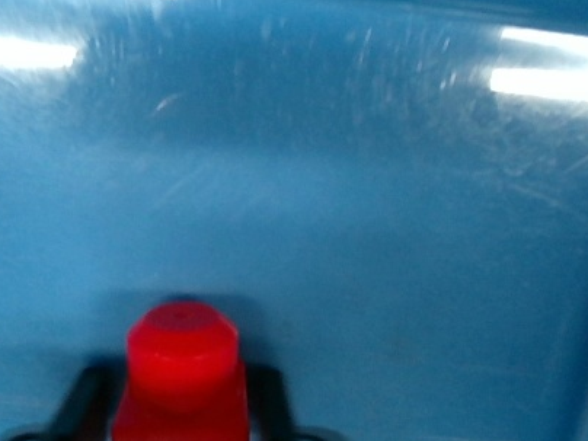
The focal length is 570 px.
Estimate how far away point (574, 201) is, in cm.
14.3
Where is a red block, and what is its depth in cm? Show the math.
Pixel: (181, 430)
Opposite edges: (112, 427), (249, 427)
Apparent size = 249 - 112 = 137 px
Real size ≈ 3.1 cm
Depth = focal length * real size / apparent size = 570 * 3.1 / 137 = 12.9 cm
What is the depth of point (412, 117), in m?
0.14
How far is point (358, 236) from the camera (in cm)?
14.6
